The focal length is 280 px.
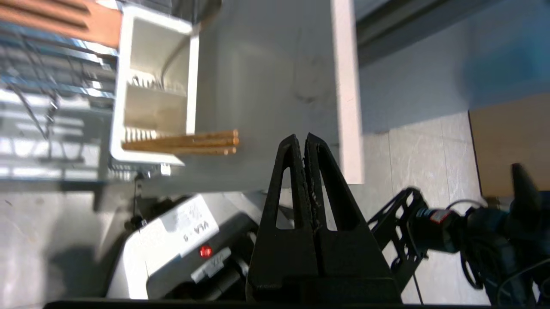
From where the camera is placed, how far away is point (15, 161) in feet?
1.708

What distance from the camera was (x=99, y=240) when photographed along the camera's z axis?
73.7cm

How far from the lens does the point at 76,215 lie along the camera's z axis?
71.6 centimetres

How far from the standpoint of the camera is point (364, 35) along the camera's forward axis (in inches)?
25.45

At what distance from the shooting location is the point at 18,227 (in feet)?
2.129

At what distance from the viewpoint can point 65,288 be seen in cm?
68.7

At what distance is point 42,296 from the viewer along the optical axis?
662 mm

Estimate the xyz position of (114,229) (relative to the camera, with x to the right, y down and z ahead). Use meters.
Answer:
(-0.441, 0.192, 0.759)

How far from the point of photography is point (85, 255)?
2.348 feet

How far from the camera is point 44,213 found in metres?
0.678
